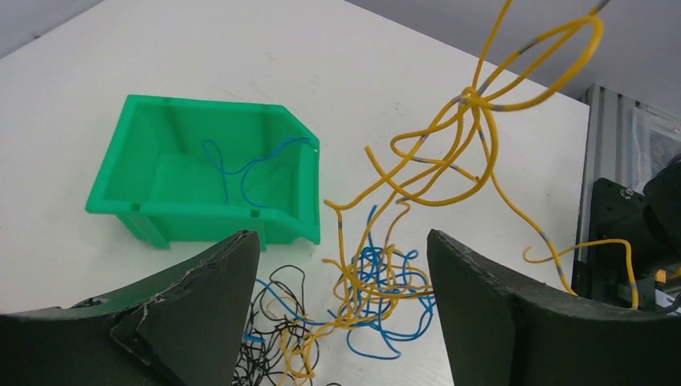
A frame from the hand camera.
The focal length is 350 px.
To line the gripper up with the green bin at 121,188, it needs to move 19 cm left.
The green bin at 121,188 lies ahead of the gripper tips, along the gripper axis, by 11 cm.
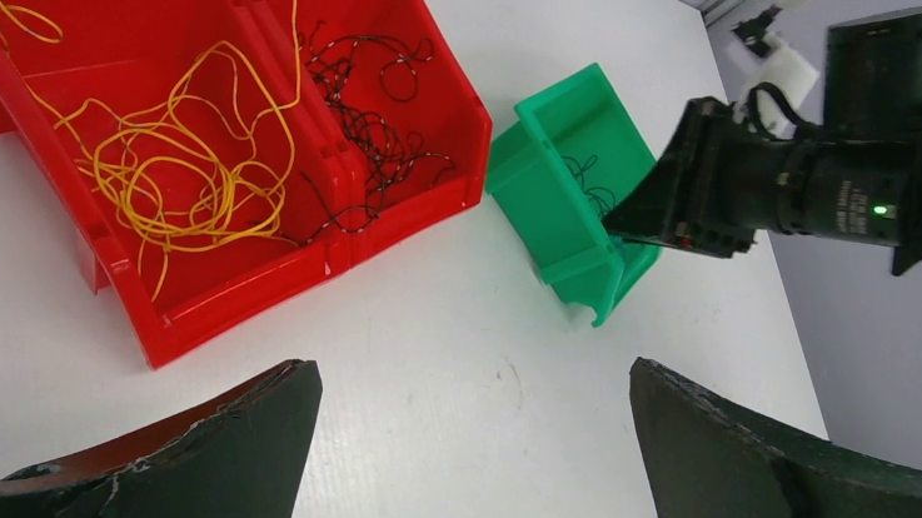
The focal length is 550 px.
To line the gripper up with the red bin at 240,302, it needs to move 12 cm left.
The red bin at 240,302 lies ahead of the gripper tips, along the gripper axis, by 10 cm.
